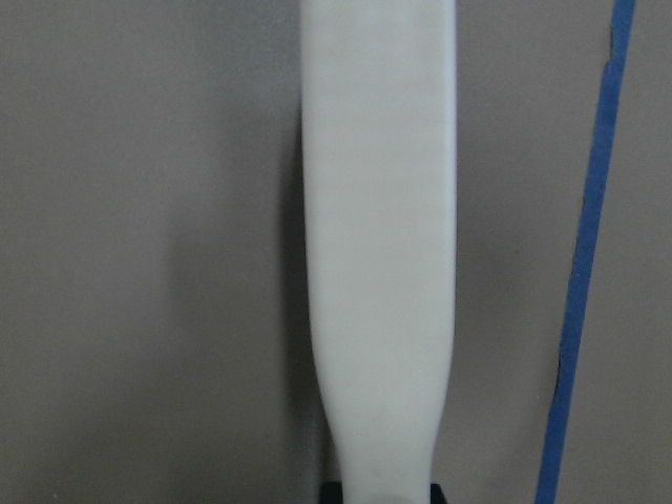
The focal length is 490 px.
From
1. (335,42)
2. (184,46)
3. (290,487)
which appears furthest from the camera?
(290,487)

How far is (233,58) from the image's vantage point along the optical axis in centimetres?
20.3

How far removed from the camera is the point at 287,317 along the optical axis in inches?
8.48

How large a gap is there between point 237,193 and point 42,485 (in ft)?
0.513

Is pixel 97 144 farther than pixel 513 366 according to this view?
No

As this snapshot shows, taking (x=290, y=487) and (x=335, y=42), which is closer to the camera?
(x=335, y=42)

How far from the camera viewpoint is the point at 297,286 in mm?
215

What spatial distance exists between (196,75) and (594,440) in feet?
0.820

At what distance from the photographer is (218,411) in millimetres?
217

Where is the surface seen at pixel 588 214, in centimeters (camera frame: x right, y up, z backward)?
(11.6, 1.7, -22.4)

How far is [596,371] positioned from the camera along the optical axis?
0.764 ft

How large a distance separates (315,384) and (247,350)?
3.5 centimetres

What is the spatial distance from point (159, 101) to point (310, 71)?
112 mm

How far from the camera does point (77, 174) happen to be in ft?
0.667

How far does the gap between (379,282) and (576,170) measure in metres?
0.152

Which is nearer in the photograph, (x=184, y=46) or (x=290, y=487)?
(x=184, y=46)

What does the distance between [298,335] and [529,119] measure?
0.142 m

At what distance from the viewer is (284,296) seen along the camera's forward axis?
0.214 meters

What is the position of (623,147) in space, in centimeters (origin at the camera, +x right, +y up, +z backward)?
(13.1, 4.7, -22.3)

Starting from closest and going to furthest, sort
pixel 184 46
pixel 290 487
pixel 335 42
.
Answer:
pixel 335 42 → pixel 184 46 → pixel 290 487

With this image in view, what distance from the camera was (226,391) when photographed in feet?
0.711

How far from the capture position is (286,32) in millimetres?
204

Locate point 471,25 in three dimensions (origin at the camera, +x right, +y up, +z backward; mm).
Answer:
(58, 98, -211)
